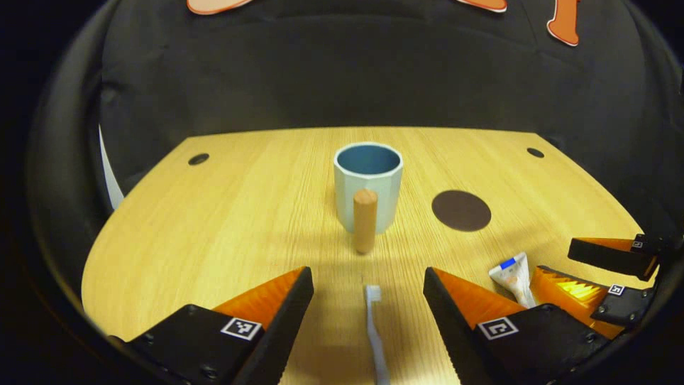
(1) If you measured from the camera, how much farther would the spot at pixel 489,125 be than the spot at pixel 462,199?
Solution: 173 millimeters
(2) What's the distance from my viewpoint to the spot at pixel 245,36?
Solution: 333 millimeters
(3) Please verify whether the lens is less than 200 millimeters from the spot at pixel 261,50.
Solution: No
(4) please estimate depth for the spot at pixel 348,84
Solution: 427 millimeters
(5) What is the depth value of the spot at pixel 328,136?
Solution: 488 millimeters
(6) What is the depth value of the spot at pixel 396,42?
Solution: 352 millimeters
